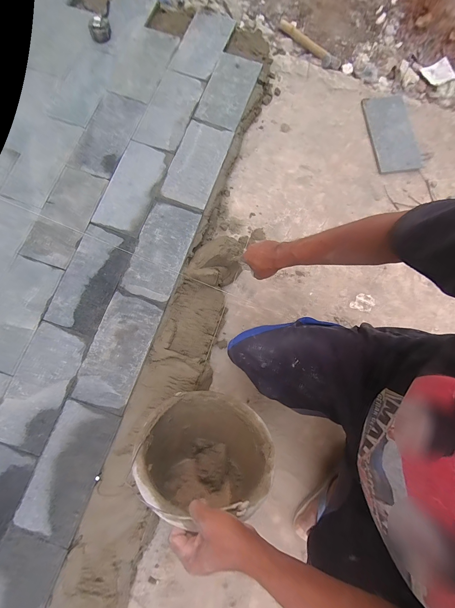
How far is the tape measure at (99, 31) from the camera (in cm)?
88.4
